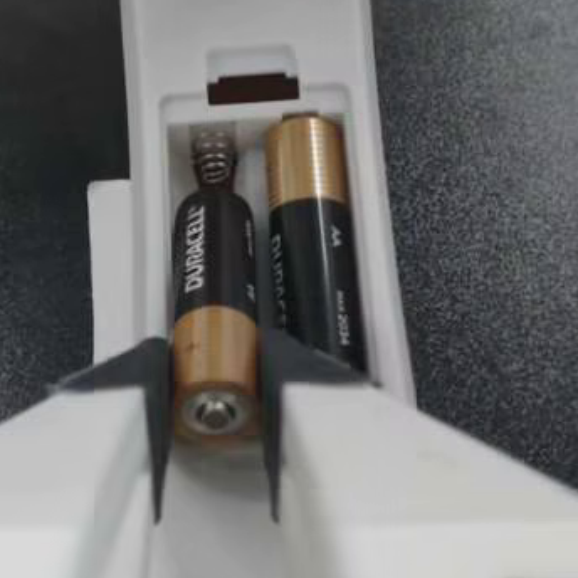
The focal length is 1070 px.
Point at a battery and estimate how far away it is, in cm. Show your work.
Location: (311, 236)
Endpoints: (271, 248), (353, 240)
Span in the image = √((353 − 271)² + (248 − 240)²) = 82 px
Real span ≈ 1.4 cm
Depth = focal length × real span ÷ span in the image = 1070 × 1.4 ÷ 82 = 18.3 cm
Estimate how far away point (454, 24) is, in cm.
21.5
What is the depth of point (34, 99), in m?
0.213
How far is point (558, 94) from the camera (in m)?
0.209
